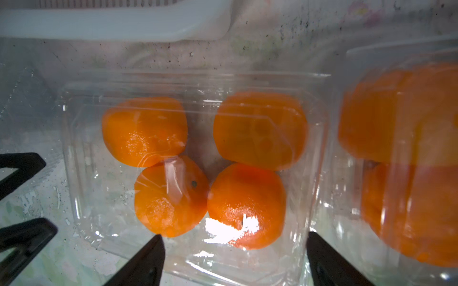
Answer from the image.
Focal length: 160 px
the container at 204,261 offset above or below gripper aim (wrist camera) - down: 0.146 m
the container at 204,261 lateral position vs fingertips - left: 0.038 m
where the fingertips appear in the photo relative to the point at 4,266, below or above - above
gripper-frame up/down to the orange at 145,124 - up: 0.044 m
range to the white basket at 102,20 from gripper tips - 0.136 m
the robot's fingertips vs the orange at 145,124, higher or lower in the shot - lower
